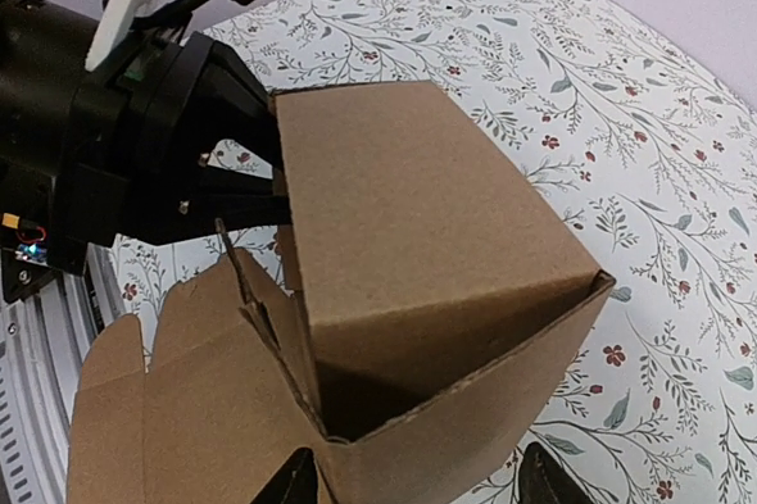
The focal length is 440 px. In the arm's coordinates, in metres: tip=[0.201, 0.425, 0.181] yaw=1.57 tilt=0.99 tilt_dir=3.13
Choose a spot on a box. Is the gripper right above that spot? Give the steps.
Box: pixel (445, 298)
Going straight down, the gripper lands at: (411, 477)
Gap right in the image ≈ 0.004 m
Gap up in the image ≈ 0.026 m
Image right, in the arm's axes = (cos(yaw), sin(yaw)) = (cos(1.57), sin(1.57)) = (0.001, 1.000)
Image up, in the arm's axes = (-sin(yaw), cos(yaw)) = (-1.000, 0.001)
Move = gap right × image right + gap up × image up = 0.004 × (0.001, 1.000) + 0.026 × (-1.000, 0.001) = (-0.026, 0.004) m
Goal = tip + move = (0.201, 0.425) + (-0.026, 0.004) = (0.175, 0.429) m
Distance to move = √((-0.026)² + 0.004²) = 0.026 m
Lined up (within 0.02 m)? 0.026 ≥ 0.02, so no
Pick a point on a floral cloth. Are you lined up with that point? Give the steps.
Floral cloth: pixel (683, 417)
Going straight down, the gripper lands at: (411, 477)
Gap right in the image ≈ 0.194 m
Gap up in the image ≈ 0.020 m
Image right, in the arm's axes = (cos(yaw), sin(yaw)) = (cos(1.57), sin(1.57)) = (0.001, 1.000)
Image up, in the arm's axes = (-sin(yaw), cos(yaw)) = (-1.000, 0.001)
Move = gap right × image right + gap up × image up = 0.194 × (0.001, 1.000) + 0.020 × (-1.000, 0.001) = (-0.020, 0.194) m
Goal = tip + move = (0.201, 0.425) + (-0.020, 0.194) = (0.181, 0.619) m
Distance to move = √((-0.020)² + 0.194²) = 0.195 m
Lined up (within 0.02 m)? 0.195 ≥ 0.02, so no
